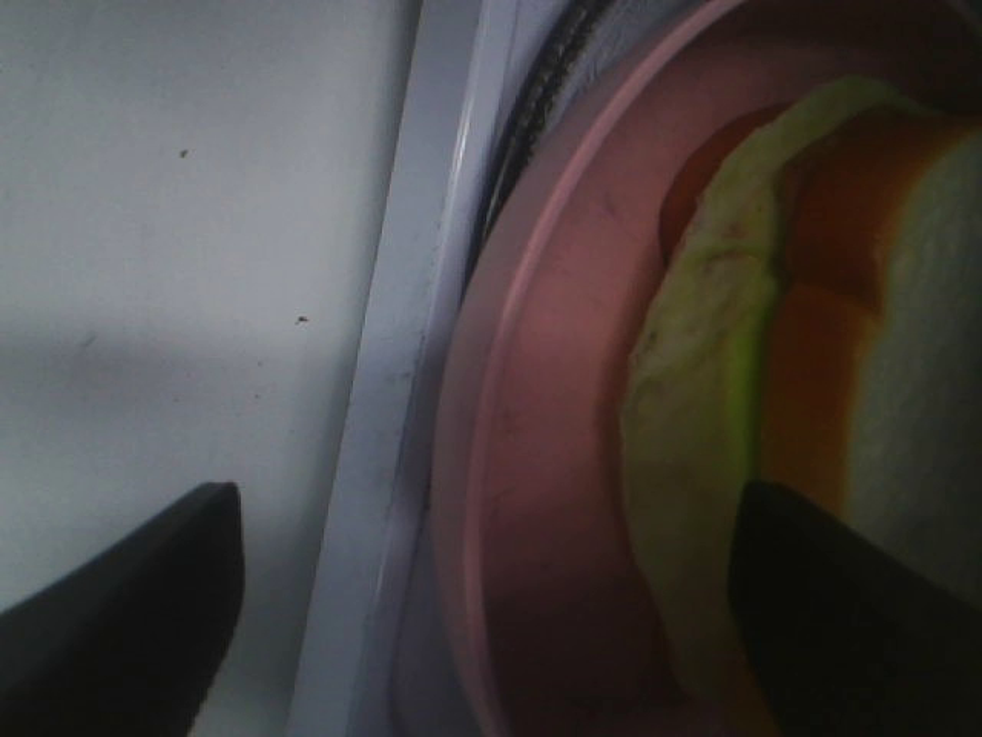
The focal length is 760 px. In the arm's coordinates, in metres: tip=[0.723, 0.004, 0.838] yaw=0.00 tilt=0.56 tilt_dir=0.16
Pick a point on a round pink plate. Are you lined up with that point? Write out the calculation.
Round pink plate: at (550, 614)
Where the gripper would land: (471, 521)
Gap right in the image ≈ 0.036 m
Gap up in the image ≈ -0.046 m
Image right, in the arm's axes = (cos(yaw), sin(yaw)) = (cos(0.00), sin(0.00)) = (1.000, 0.000)
Image up, in the arm's axes = (-sin(yaw), cos(yaw)) = (0.000, 1.000)
Move = gap right × image right + gap up × image up = 0.036 × (1.000, 0.000) + (-0.046) × (0.000, 1.000) = (0.036, -0.046) m
Target = tip + move = (0.723, 0.004) + (0.036, -0.046) = (0.759, -0.042) m
Length of the move = √(0.036² + (-0.046)²) = 0.058 m
Lined up (within 0.02 m)? 0.058 ≥ 0.02, so no
